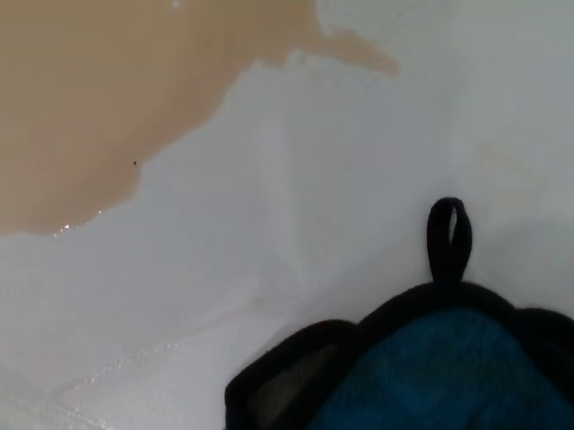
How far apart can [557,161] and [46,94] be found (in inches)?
8.22

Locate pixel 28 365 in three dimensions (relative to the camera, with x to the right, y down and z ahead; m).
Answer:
(-0.105, 0.059, 0.217)

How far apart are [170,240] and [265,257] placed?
0.129 ft

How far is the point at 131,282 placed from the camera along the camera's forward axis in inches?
8.64

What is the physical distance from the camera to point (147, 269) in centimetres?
22.0

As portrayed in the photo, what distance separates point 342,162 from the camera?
0.223 metres

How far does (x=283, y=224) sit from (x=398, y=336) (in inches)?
2.46

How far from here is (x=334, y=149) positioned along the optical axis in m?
0.224

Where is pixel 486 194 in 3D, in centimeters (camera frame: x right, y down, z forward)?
(7.7, -0.9, 21.9)

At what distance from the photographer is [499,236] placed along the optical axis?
0.216m

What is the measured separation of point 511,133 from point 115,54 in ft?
0.541

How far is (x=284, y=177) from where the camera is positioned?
22.3 centimetres

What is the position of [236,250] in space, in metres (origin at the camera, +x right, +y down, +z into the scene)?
(-0.023, 0.014, 0.221)

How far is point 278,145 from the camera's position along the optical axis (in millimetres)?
225

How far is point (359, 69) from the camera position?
8.95 inches

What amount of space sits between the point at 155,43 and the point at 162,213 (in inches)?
2.76

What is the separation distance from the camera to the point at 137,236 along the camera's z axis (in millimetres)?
222

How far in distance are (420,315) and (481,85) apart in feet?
0.320
